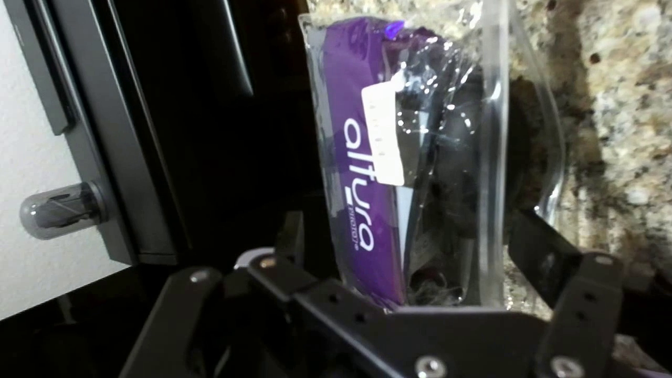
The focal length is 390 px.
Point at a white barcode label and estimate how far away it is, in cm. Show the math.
Position in the image: (379, 92)
Edges: (377, 84), (387, 184)
Apparent size = sqrt((387 - 377)**2 + (184 - 84)**2) = 100 px
Physical size ~ 5.1 cm
Distance from the camera = focal length * physical size / apparent size = 390 * 5.1 / 100 = 19.9 cm
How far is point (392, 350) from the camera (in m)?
0.073
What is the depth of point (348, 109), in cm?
22.1
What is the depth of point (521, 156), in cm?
21.4
